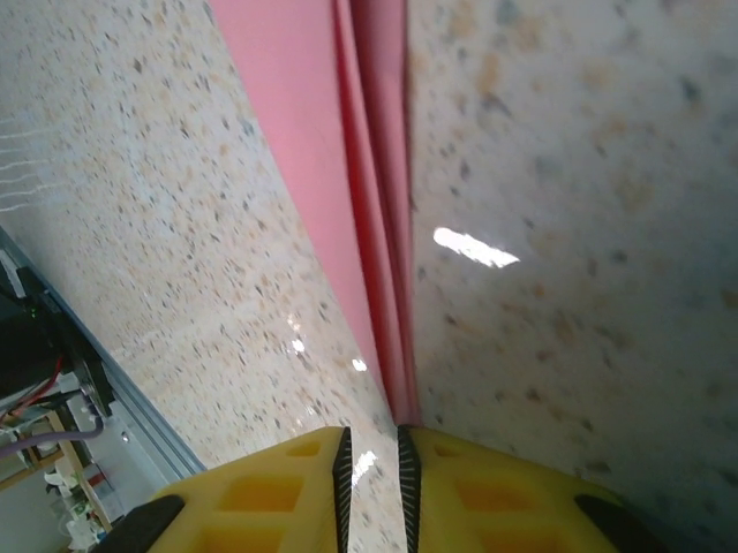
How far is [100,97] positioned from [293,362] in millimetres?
108

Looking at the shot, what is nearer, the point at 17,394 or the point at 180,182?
the point at 180,182

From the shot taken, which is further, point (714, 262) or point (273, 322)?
point (273, 322)

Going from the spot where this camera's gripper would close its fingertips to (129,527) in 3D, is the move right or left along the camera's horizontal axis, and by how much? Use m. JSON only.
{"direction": "left", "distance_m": 0.032}

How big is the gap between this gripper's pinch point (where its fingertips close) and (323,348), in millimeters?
25

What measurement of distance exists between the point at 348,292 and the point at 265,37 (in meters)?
0.048

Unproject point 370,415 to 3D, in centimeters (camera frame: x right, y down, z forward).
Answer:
(0.0, 3.0, 10.1)

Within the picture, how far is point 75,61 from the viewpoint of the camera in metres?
0.148

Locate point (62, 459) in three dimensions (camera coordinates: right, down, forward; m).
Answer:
(-1.407, 0.814, 2.040)

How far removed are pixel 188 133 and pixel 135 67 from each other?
0.089ft

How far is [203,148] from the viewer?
10.9cm

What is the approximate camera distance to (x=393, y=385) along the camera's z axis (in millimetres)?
87

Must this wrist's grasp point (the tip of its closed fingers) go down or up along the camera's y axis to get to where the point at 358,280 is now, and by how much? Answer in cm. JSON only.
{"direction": "up", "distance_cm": 3.5}

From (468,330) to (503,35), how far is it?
0.041m

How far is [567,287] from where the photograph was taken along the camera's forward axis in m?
0.057

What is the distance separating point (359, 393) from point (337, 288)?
0.026m

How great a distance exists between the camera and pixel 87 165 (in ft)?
0.600

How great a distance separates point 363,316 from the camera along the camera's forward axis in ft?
0.282

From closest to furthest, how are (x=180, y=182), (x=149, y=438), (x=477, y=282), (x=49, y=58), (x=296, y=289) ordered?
(x=477, y=282) < (x=296, y=289) < (x=180, y=182) < (x=49, y=58) < (x=149, y=438)

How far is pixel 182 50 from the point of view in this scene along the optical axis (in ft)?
0.326

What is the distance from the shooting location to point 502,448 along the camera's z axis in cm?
7.6

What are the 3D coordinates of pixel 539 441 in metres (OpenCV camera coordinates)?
(0.026, 0.025, 0.069)

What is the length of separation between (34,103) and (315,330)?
0.197m

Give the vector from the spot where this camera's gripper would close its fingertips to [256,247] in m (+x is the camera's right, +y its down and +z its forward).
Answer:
(-0.029, -0.043, 0.016)

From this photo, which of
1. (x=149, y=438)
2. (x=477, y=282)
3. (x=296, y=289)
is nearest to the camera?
(x=477, y=282)

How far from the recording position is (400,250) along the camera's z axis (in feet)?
0.244

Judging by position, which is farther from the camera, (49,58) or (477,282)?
(49,58)
